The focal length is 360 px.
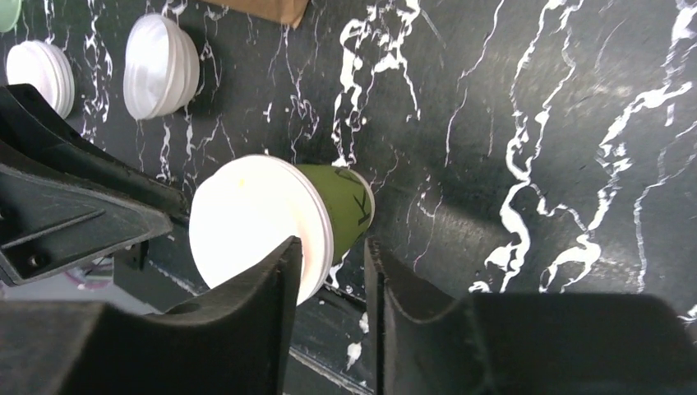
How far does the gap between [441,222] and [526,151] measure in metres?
0.076

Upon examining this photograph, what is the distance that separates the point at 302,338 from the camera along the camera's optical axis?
0.346 meters

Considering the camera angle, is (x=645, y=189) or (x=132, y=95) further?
(x=132, y=95)

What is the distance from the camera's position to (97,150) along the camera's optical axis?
0.224m

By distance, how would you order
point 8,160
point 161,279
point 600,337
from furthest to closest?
point 161,279 → point 8,160 → point 600,337

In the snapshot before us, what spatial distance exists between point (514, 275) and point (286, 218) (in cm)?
16.9

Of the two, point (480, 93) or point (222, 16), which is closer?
point (480, 93)

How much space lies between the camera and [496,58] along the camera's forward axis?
0.231 metres

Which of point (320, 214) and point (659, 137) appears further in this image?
point (659, 137)

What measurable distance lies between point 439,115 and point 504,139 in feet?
0.154

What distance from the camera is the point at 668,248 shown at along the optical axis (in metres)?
0.210

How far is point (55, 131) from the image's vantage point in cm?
21.1

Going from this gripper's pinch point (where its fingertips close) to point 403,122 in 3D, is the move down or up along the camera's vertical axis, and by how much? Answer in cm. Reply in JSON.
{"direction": "up", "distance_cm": 7.6}

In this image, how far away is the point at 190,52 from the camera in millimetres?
323

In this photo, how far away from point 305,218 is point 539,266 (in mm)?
168

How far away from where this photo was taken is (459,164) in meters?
0.253

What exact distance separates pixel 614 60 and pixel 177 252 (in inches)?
16.72

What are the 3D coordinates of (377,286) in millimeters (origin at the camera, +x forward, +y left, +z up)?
(95, -8, -23)

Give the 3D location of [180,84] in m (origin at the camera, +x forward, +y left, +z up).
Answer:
(0.318, 0.152, 0.105)

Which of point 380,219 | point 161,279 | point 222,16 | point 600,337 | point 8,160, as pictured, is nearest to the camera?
point 600,337

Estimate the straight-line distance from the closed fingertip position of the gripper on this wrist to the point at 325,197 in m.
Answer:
0.060

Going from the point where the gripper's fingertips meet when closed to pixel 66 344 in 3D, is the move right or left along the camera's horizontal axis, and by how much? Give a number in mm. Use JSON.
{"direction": "left", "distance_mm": 16}

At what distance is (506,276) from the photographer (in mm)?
253

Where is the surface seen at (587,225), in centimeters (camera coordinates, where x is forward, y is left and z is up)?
(22.6, -15.2, -1.5)

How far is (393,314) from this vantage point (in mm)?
70

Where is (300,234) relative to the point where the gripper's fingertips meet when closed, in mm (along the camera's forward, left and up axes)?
(31, 17, 1)

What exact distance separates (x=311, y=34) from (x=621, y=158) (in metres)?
0.234
